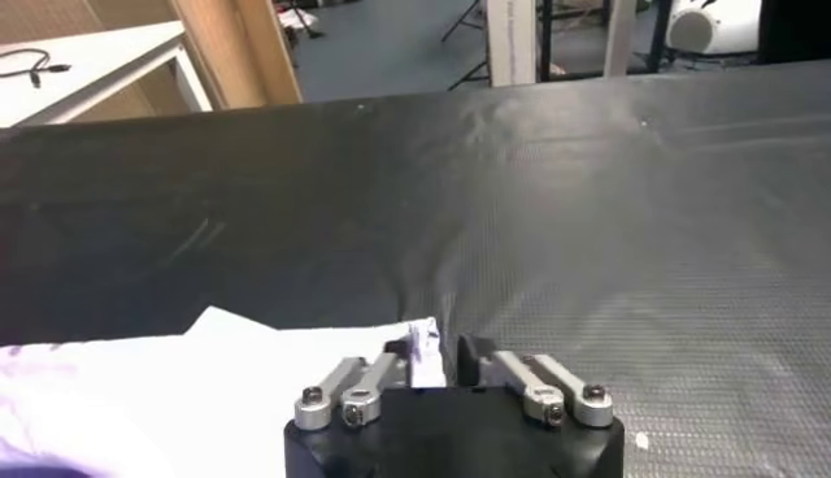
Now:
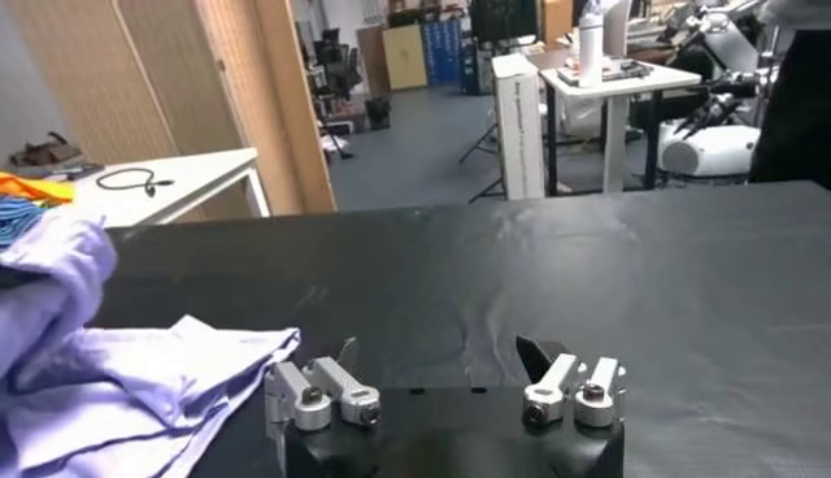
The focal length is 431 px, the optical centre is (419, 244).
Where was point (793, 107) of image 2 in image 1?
out of view
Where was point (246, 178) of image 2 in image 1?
[173, 62]
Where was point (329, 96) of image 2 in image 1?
out of view
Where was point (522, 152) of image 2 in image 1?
[510, 24]
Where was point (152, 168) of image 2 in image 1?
[48, 48]
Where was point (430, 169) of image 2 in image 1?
[409, 49]
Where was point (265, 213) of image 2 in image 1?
[206, 107]
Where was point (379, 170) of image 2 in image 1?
[352, 52]
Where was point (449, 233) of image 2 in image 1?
[402, 135]
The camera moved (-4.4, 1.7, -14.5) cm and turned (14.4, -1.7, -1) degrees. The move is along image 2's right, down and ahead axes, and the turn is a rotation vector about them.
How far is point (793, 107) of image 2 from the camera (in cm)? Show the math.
Same point in image 1: out of view, so can't triangulate
Estimated depth ≈ 75.1 cm
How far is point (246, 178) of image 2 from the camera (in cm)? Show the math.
Same point in image 1: (173, 62)
Lens distortion: small
With the camera's turn undone = (173, 62) rotated by (-14.4, 1.7, 1) degrees = (208, 178)
Parallax in x = 208 − 246 = -38 px
Pixels from centre = 208 − 419 = -211 px
Depth = (focal length × move right − pixels from centre × move ahead) / parallax = (431 × (-4.4) − (-211) × (-14.5)) / (-38) = (-1896.4 − 3059.5) / (-38) = -4955.9 / (-38) = 130.4 cm
